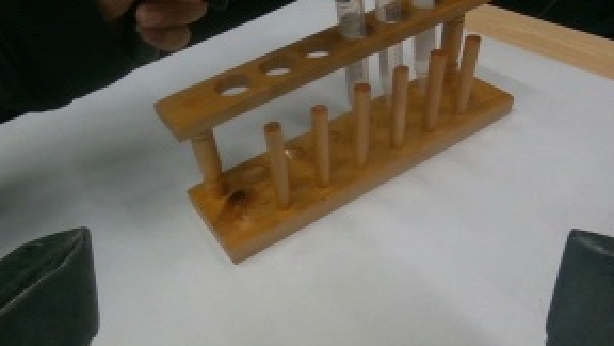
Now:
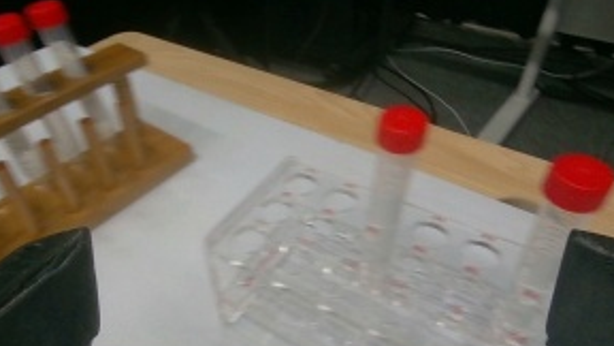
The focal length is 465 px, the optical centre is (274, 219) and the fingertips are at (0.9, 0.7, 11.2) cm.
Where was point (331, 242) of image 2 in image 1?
out of view
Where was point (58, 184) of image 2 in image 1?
[394, 118]
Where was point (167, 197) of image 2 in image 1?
[485, 147]
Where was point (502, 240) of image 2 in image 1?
out of view
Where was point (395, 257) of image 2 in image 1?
out of view
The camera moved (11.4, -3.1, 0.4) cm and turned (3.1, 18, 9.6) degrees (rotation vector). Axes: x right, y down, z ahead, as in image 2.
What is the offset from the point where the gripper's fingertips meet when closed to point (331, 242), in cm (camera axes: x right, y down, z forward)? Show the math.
Same point in image 1: out of view, so can't triangulate
Estimated depth ≈ 22.2 cm
Right of the camera = (x - centre x) · depth / focal length = (331 - 274) · 22.2 / 465 = 2.7 cm
Down from the camera = (y - centre y) · depth / focal length = (242 - 219) · 22.2 / 465 = 1.1 cm
From the fingertips = (right, down, depth) - fingertips = (2.7, 1.1, 22.2) - (0.9, 0.7, 11.2) = (1.8, 0.4, 11.0) cm
If I closed now, would that point be between the fingertips? no
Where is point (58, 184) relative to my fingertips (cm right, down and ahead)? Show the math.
Same point in image 1: (394, 118)
Lens distortion: small
With the camera's turn undone = (394, 118) rotated by (-3.1, -18, -9.6) degrees = (230, 140)
Parallax in x = 230 - 58 = 172 px
Pixels from centre = 230 - 274 = -44 px
Depth = (focal length · move right - pixels from centre · move ahead) / parallax = (465 · 11.4 - (-44) · 0.4) / 172 = (5301 - (-17.6)) / 172 = 5318.6 / 172 = 30.9 cm
Right of the camera = (x - centre x) · depth / focal length = (58 - 274) · 30.9 / 465 = -14.4 cm
Down from the camera = (y - centre y) · depth / focal length = (184 - 219) · 30.9 / 465 = -2.3 cm
From the fingertips = (right, down, depth) - fingertips = (-14.4, -2.3, 30.9) - (0.9, 0.7, 11.2) = (-15.3, -3.0, 19.7) cm
If I closed now, would that point be between the fingertips? no
